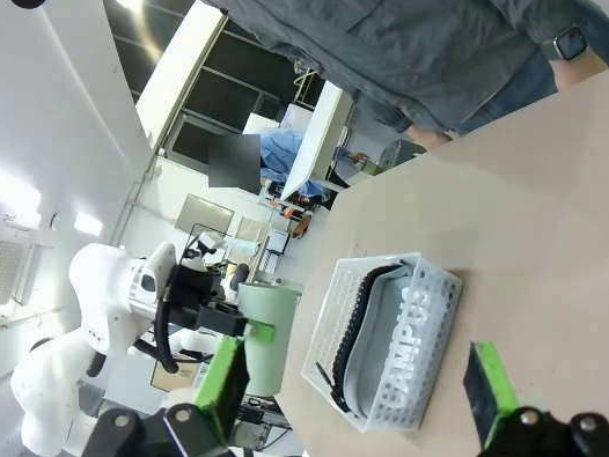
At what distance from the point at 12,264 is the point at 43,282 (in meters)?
0.974

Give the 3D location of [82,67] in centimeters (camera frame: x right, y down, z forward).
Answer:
(-196.1, -140.1, 318.7)

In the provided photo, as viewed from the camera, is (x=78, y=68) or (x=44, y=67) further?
(x=78, y=68)

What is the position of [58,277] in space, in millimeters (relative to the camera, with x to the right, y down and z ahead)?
(-2804, 555, 4246)

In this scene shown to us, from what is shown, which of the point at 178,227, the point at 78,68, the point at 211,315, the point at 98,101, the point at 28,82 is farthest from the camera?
the point at 178,227

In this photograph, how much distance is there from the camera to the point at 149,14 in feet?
18.341

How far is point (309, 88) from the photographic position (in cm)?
655.0

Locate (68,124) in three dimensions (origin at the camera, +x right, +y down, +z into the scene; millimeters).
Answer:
(-2150, -936, 3365)

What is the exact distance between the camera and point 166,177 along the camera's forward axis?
6338mm

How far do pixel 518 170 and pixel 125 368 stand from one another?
524.3 cm

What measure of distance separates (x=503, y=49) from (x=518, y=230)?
0.775ft

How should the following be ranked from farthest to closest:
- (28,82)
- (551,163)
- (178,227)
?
(178,227) > (28,82) > (551,163)

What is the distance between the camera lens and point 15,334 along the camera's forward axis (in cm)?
333.4

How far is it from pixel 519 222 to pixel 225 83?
6568mm

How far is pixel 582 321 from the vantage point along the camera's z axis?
29.9cm

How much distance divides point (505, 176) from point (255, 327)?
0.370 m

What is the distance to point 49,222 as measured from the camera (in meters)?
3.597

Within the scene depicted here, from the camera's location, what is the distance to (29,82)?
243.0 centimetres

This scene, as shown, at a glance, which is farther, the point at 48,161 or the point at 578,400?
the point at 48,161

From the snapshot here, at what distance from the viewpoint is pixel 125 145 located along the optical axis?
5.298 meters

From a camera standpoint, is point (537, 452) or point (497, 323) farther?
point (497, 323)

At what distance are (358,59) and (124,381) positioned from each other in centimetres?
522.0

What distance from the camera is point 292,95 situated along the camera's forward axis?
6.562 meters
